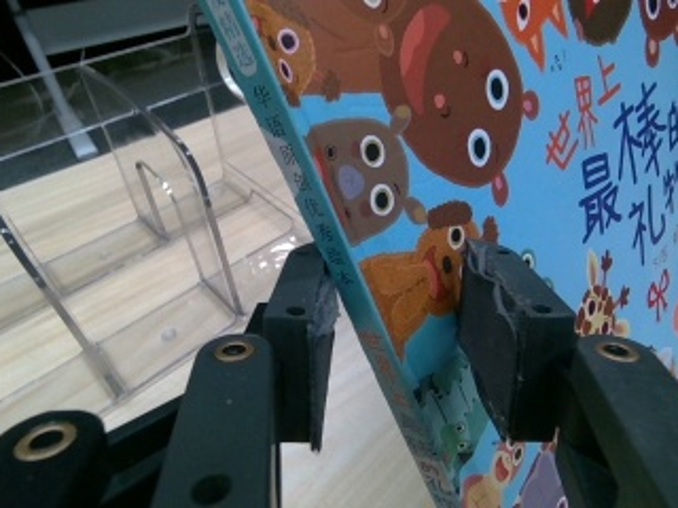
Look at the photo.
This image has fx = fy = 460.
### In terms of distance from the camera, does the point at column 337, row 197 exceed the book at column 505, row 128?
No

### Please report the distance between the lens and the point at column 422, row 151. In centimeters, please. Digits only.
9.4

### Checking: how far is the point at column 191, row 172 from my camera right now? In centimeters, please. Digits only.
22.6

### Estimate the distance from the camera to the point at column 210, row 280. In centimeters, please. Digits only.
29.7

